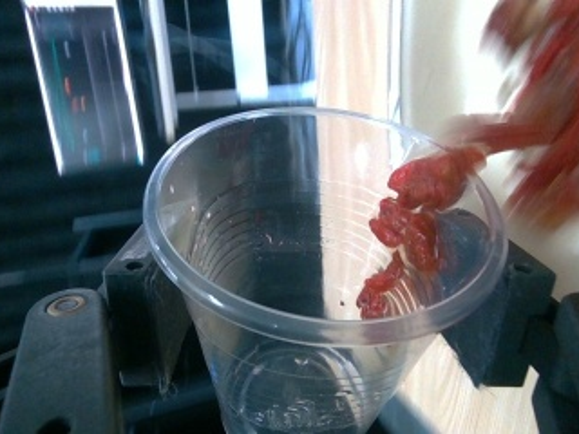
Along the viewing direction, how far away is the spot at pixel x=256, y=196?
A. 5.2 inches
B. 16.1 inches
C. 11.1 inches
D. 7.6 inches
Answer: A
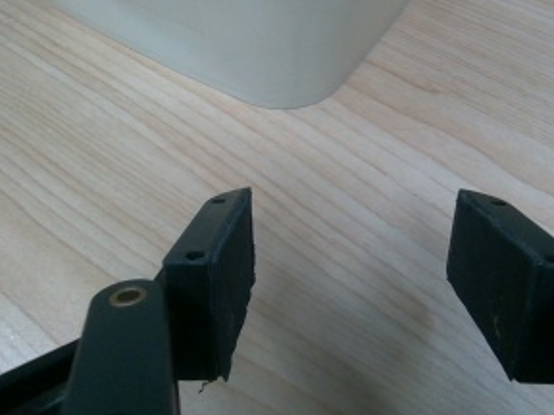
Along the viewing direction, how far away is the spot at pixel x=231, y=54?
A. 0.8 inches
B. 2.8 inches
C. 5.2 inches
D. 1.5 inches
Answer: C
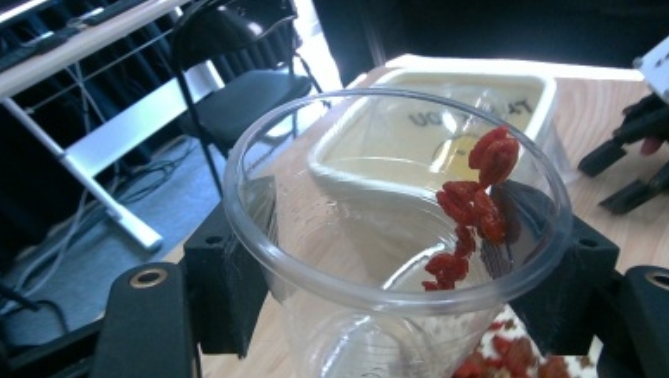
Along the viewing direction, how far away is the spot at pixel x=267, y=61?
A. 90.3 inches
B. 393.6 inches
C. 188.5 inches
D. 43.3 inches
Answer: A
